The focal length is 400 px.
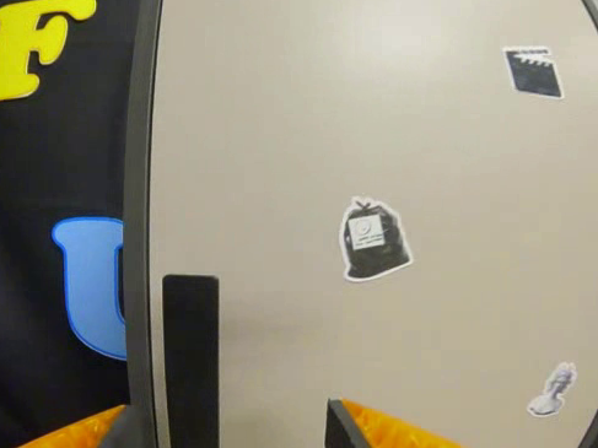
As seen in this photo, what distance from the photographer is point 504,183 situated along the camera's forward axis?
0.236 m

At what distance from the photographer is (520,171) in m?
0.235

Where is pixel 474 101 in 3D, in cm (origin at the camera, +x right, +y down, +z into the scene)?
(11.8, -9.2, 23.7)

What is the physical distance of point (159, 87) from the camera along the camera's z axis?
0.237 meters

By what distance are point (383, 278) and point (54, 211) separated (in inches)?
25.88

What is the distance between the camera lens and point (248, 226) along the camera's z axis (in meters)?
0.236

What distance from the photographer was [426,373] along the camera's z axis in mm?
235

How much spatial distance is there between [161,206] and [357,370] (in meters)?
0.169

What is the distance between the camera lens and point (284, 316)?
235 millimetres

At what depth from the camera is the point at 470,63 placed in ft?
0.778

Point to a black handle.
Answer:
(190, 372)

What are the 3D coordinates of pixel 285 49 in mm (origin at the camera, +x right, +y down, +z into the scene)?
(-5, -130, 239)

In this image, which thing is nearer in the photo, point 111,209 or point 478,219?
point 478,219

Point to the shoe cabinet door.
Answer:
[409, 185]

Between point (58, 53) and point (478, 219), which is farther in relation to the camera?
point (58, 53)

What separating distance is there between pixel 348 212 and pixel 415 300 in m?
0.074

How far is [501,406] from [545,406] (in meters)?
0.045

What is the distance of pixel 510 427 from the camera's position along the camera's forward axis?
233 millimetres

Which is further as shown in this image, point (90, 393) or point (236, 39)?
point (90, 393)
